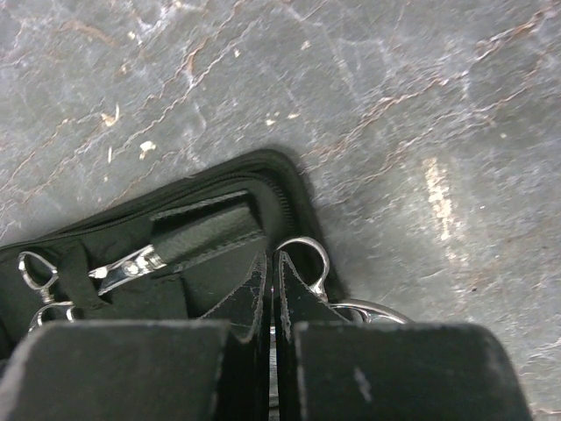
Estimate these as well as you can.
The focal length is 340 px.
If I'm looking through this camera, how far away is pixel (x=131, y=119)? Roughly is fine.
17 cm

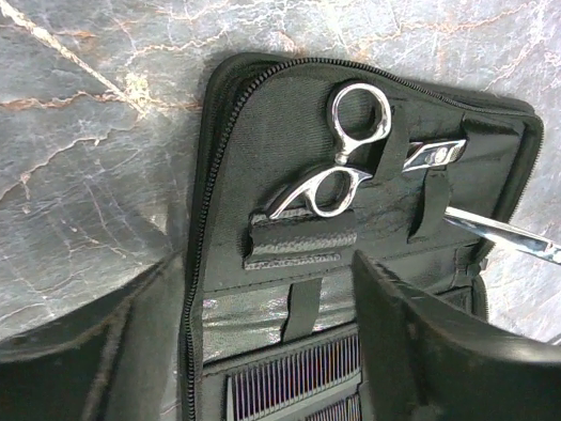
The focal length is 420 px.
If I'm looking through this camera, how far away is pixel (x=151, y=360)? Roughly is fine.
11 cm

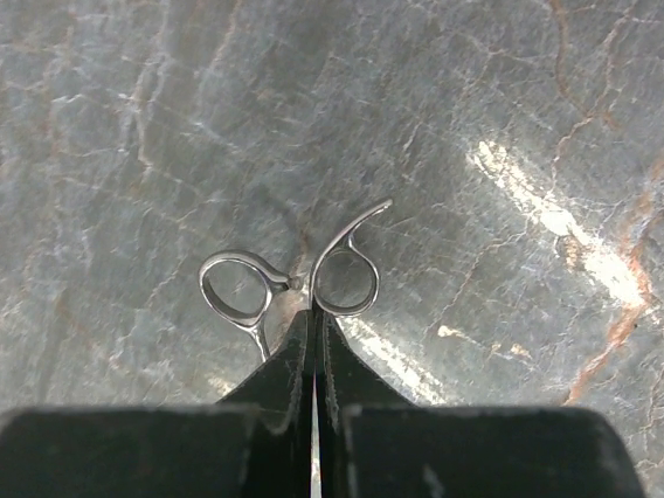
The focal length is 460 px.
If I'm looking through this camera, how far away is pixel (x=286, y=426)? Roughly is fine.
7 cm

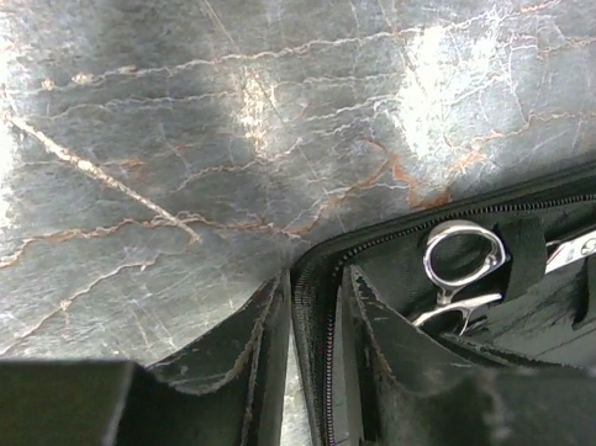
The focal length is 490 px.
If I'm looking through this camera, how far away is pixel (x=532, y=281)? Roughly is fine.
18 cm

